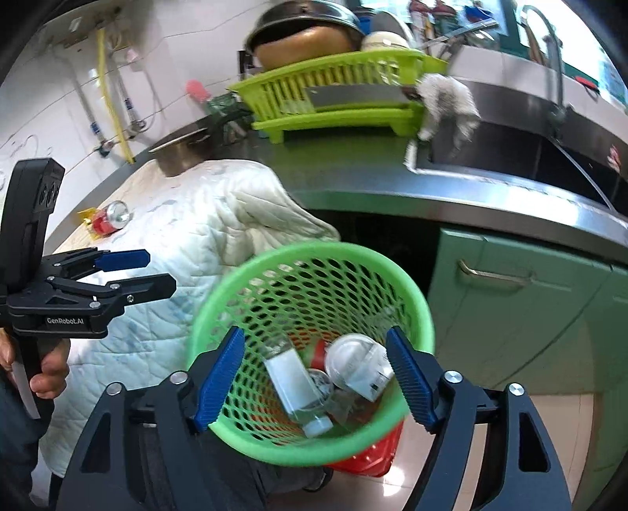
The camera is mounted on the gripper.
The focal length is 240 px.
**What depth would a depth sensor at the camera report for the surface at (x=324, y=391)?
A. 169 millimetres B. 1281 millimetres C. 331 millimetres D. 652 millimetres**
C

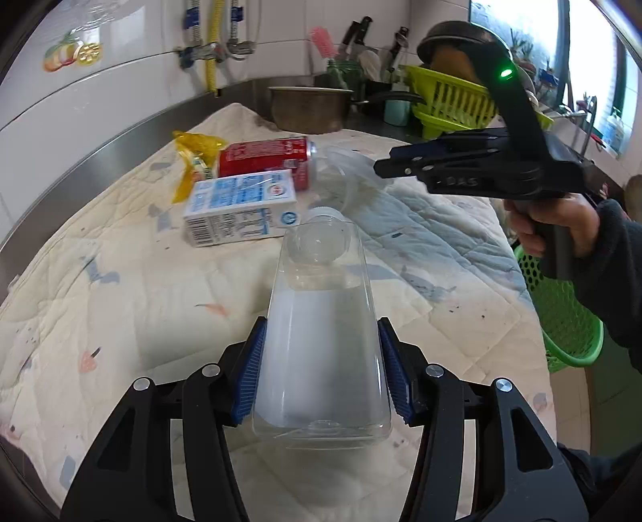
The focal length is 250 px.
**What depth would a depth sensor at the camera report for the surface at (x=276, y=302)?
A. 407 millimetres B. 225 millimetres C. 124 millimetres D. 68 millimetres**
C

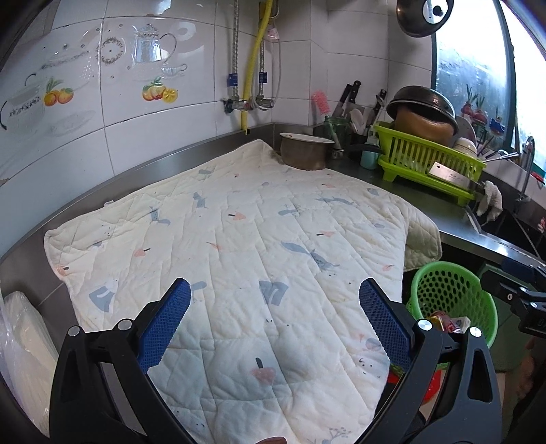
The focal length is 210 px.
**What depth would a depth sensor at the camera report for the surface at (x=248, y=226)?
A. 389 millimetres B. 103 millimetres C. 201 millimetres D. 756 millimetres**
A

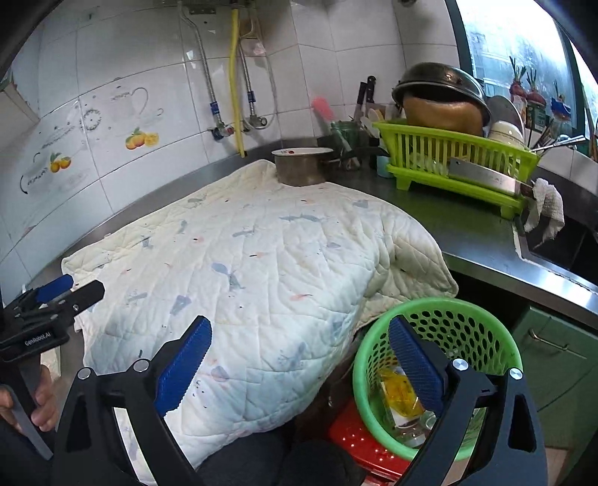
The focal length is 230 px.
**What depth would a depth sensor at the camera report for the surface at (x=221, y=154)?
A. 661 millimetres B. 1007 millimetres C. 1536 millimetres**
A

